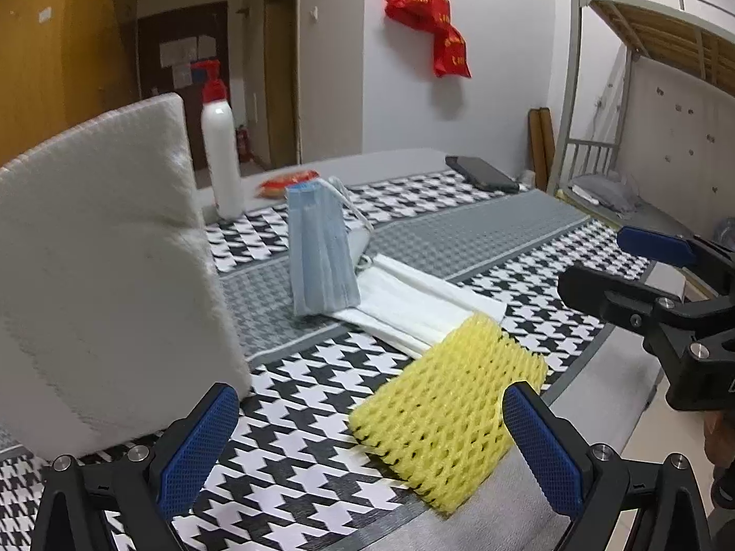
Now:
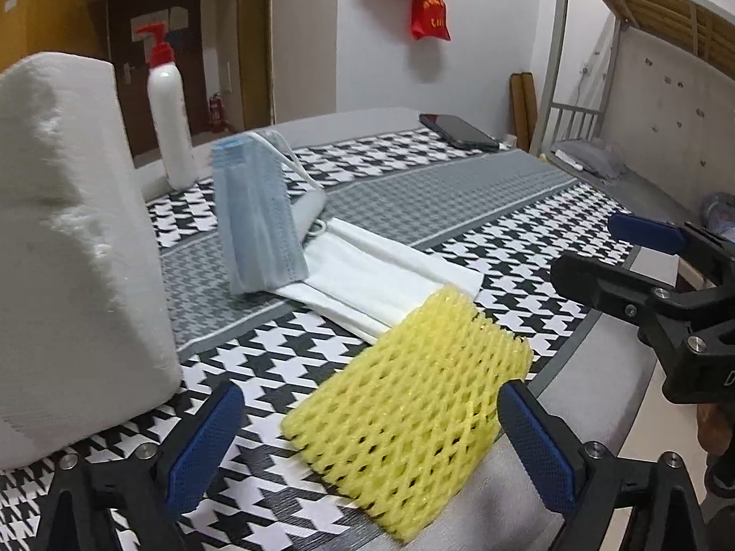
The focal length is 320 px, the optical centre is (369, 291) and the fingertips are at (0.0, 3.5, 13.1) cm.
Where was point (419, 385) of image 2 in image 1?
[458, 389]
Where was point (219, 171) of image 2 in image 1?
[295, 211]
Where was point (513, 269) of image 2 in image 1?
[532, 300]
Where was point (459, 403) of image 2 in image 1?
[489, 404]
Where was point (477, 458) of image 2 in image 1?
[504, 447]
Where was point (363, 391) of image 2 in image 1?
[414, 392]
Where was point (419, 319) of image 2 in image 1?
[456, 337]
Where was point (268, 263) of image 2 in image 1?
[328, 291]
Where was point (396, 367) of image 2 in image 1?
[440, 374]
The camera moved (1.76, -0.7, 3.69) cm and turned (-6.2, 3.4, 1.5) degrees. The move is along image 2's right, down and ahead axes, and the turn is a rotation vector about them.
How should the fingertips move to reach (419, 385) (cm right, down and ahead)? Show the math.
In image 1: (458, 389)
Lens distortion: too large to triangulate
Estimated depth ~ 13.0 cm
Right of the camera ~ 2.1 cm
Down from the camera ~ 4.0 cm
From the fingertips = (right, down, depth) - fingertips = (2.1, 4.0, 13.0) - (0.0, 3.5, 13.1) = (2.1, 0.5, -0.1) cm
Between the fingers? maybe
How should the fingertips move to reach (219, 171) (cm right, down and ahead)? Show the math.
In image 1: (295, 211)
Lens distortion: too large to triangulate
Estimated depth ~ 13.9 cm
Right of the camera ~ -7.5 cm
Down from the camera ~ -6.0 cm
From the fingertips = (right, down, depth) - fingertips = (-7.5, -6.0, 13.9) - (0.0, 3.5, 13.1) = (-7.5, -9.5, 0.8) cm
Between the fingers? no
